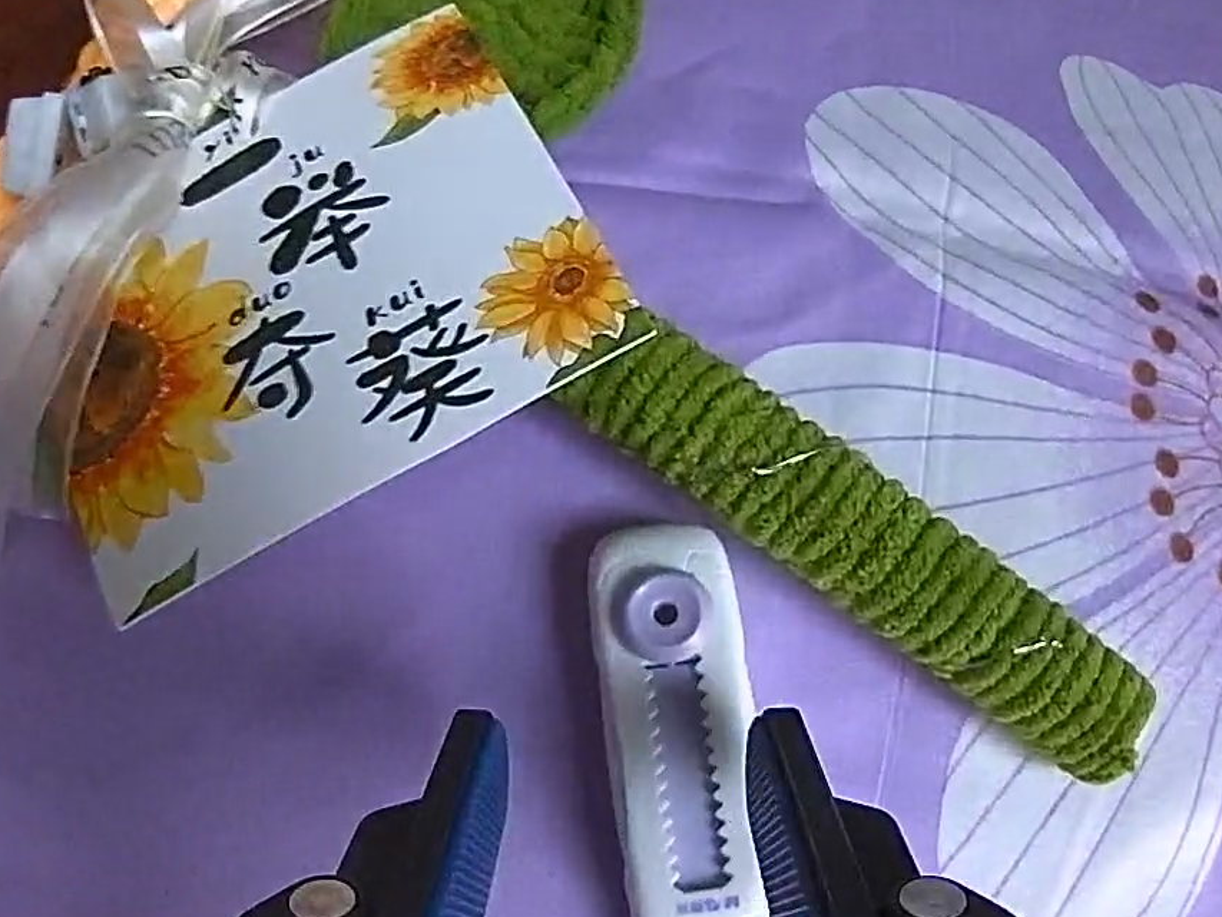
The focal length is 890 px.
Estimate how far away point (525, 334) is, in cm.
14.1
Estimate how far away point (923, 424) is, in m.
0.16
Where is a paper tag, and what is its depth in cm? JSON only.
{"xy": [378, 265], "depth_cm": 14.6}
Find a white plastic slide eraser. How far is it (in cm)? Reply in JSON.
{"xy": [665, 615], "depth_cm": 13.8}
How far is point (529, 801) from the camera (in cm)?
14.6
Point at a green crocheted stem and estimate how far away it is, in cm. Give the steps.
Location: (681, 409)
Opposite edges: (831, 596), (908, 490)
Span in the image = √((908 − 831)² + (596 − 490)²) = 131 px
Real span ≈ 2.1 cm
Depth = focal length × real span ÷ span in the image = 890 × 2.1 ÷ 131 = 14.3 cm
